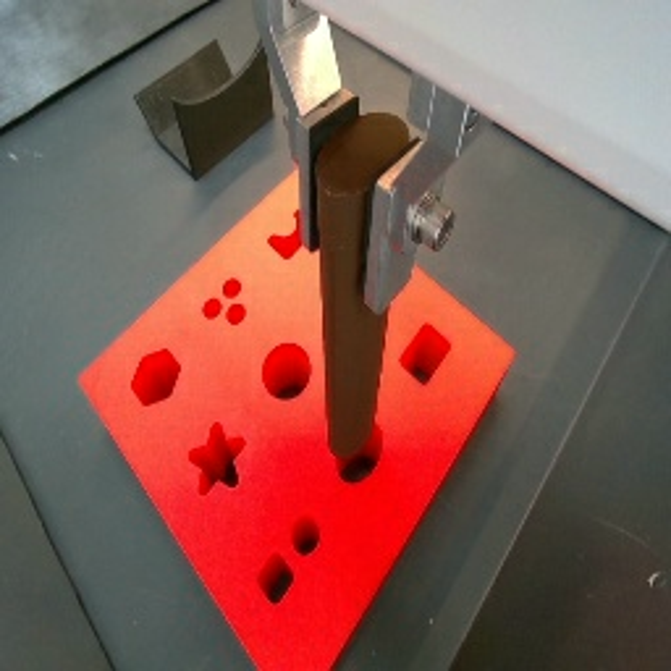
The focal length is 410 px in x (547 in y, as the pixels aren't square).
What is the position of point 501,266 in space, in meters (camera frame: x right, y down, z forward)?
(0.169, -0.053, 0.397)

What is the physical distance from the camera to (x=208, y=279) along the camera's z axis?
0.335m

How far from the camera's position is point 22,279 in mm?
407

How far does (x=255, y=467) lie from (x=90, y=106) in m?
0.464

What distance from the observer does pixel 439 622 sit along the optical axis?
0.272 m

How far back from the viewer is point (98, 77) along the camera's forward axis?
1.807 feet

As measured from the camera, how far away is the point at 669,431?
8.99 inches

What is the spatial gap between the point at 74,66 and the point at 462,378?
57.2 centimetres

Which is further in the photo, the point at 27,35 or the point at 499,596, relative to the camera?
the point at 27,35

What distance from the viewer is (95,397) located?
0.292 meters

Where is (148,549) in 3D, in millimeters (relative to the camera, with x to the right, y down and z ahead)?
(-130, 115, 296)

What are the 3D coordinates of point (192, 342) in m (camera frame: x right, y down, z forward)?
(-0.102, 0.002, 0.310)

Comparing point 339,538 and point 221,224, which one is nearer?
point 339,538

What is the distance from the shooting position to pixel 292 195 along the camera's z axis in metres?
0.374

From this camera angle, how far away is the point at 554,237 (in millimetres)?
410

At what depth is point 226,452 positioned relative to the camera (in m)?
0.301

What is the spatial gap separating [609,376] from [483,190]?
19.1 centimetres

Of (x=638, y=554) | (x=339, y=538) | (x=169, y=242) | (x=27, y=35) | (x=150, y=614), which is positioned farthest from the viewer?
(x=27, y=35)

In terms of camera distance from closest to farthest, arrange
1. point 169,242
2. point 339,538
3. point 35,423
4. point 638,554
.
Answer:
point 638,554 < point 339,538 < point 35,423 < point 169,242

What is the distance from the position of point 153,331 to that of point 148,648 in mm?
166

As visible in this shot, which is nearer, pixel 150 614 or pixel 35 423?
pixel 150 614

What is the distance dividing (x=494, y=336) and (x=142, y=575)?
0.937ft

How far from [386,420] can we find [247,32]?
50.6 centimetres
